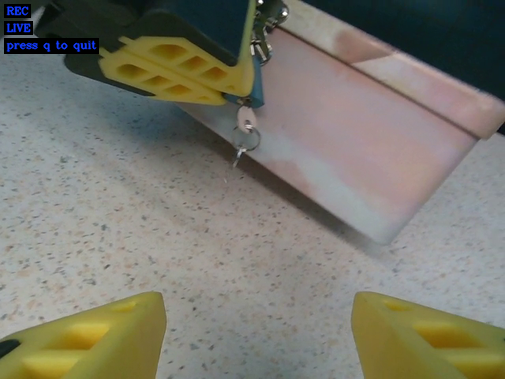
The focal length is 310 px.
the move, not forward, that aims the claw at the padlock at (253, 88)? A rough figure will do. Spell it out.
Left two millimetres, up fifty-one millimetres.
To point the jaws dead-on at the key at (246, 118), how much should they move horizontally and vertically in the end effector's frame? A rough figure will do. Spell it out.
Left five millimetres, up thirty-seven millimetres.
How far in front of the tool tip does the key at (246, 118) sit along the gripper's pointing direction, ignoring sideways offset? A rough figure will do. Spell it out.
Eighty-eight millimetres.
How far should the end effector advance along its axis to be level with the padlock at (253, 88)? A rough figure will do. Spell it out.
Ninety-two millimetres.
